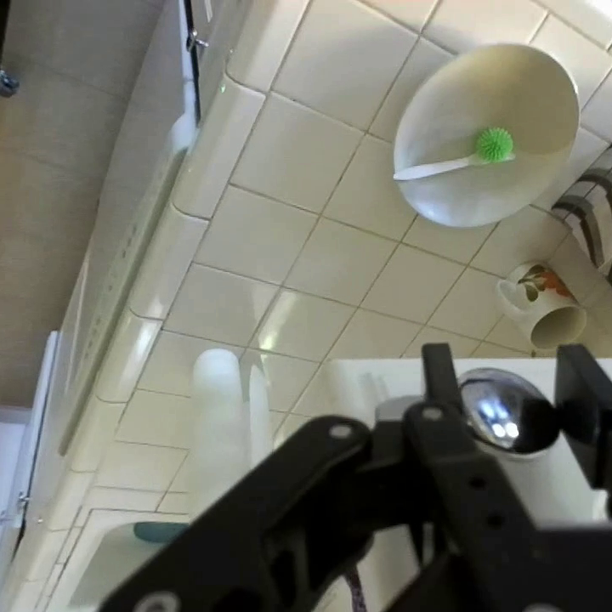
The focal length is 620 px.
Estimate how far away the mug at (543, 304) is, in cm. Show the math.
Physical size: about 8.1 cm
Opposite edges: (517, 325), (566, 288)
Apparent size = sqrt((566 - 517)^2 + (325 - 288)^2) = 61 px
Depth = focal length * physical size / apparent size = 620 * 8.1 / 61 = 82.3 cm
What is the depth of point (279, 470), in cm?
10.8
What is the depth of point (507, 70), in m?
0.645
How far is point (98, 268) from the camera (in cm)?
115.7
